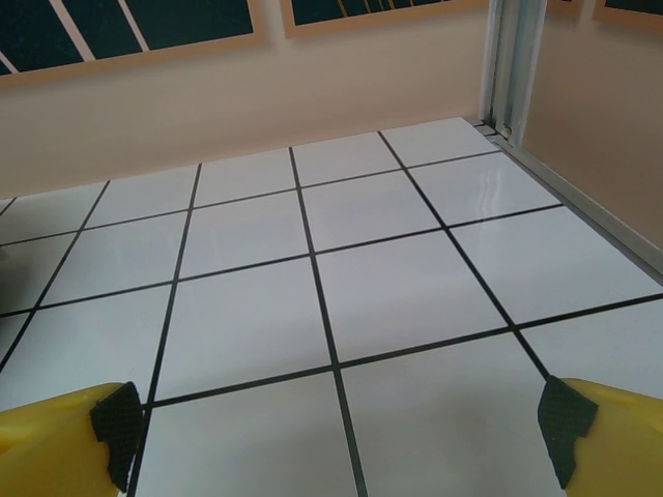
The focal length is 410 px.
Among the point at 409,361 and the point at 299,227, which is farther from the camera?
the point at 299,227

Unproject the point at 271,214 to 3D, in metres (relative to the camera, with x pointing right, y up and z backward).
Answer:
(-0.050, 0.032, -0.347)

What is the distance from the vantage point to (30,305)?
29.0 cm

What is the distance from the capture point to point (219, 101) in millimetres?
442

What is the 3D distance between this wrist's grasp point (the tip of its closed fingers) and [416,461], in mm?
106

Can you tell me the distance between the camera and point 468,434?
182 mm

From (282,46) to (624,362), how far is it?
0.40 metres

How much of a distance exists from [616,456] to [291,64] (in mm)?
443

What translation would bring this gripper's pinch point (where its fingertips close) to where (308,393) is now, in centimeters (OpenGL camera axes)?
(-1.4, -3.7, -11.5)

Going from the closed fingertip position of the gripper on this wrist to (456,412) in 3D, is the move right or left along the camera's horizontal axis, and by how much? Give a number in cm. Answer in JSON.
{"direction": "right", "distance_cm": 5.7}

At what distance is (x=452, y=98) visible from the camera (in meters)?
0.48

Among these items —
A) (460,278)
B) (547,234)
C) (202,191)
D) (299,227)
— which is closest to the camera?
(460,278)

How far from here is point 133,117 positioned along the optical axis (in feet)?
1.43

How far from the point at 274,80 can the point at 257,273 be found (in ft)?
0.82

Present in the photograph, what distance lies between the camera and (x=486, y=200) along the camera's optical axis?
1.072ft

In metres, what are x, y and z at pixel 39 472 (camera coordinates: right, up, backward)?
(-0.045, -0.034, -0.063)

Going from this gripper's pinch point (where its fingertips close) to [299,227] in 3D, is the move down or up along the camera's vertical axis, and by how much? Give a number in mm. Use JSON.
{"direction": "up", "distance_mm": 55}

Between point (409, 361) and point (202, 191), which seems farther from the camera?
point (202, 191)

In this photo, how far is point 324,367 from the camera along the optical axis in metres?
0.22

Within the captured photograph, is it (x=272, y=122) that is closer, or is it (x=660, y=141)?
(x=660, y=141)

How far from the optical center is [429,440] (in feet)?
0.60

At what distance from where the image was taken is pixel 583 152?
0.38m

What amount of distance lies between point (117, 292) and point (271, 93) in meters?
0.27

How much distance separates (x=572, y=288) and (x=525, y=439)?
0.11 m

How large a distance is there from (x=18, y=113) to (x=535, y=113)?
0.55 m

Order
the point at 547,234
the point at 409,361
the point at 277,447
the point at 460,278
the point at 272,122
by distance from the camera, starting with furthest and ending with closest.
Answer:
the point at 272,122 → the point at 547,234 → the point at 460,278 → the point at 409,361 → the point at 277,447

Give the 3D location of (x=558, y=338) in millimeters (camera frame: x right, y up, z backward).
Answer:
(121, -45, -216)
